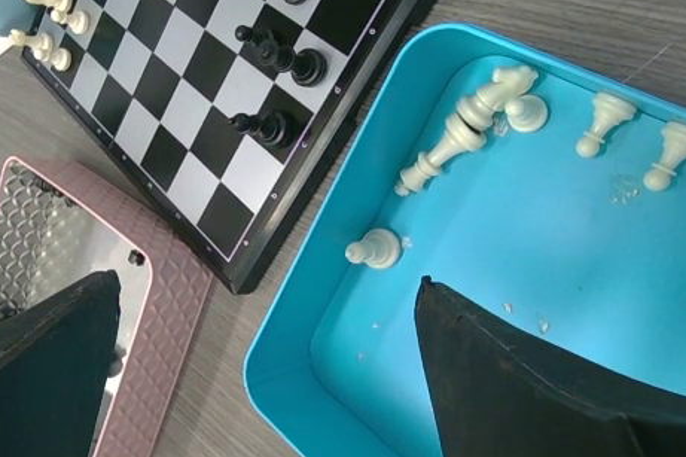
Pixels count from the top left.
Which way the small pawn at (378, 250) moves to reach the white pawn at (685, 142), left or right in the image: right.
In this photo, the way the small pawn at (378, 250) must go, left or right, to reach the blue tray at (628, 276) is right.
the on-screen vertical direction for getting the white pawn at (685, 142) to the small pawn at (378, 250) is down
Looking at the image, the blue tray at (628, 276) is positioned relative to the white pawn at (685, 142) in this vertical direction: down.
